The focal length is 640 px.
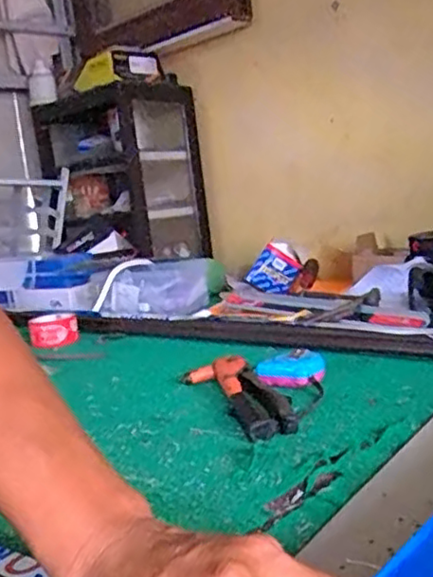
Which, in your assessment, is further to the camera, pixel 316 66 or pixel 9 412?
pixel 316 66

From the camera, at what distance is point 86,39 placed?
1795 millimetres

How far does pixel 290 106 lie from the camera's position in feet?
4.692

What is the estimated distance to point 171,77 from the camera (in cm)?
161.6

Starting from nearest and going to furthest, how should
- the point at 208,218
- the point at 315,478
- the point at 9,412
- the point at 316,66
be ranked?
1. the point at 9,412
2. the point at 315,478
3. the point at 316,66
4. the point at 208,218

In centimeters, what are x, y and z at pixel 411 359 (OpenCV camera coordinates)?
(24.6, 9.0, 79.6)

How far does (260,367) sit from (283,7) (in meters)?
0.869

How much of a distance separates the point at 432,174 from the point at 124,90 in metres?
0.709

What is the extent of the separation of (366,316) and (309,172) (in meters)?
0.535

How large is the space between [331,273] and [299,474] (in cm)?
95.7

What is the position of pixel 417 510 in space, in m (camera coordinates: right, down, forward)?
(0.142, 0.157, 0.445)

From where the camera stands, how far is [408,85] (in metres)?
1.225

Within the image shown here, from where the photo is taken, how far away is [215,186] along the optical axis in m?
1.644

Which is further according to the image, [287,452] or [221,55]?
[221,55]

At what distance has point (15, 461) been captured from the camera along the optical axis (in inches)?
12.16

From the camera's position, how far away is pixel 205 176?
1.652m

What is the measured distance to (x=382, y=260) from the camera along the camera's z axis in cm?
121.9

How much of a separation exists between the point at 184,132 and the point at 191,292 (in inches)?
19.24

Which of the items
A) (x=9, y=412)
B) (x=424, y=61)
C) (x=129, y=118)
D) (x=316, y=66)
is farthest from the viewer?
(x=129, y=118)

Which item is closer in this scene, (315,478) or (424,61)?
(315,478)

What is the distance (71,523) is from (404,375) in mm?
541

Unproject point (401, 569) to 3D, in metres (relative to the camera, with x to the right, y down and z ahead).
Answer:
(0.098, 0.150, 0.335)

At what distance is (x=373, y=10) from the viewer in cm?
116.7
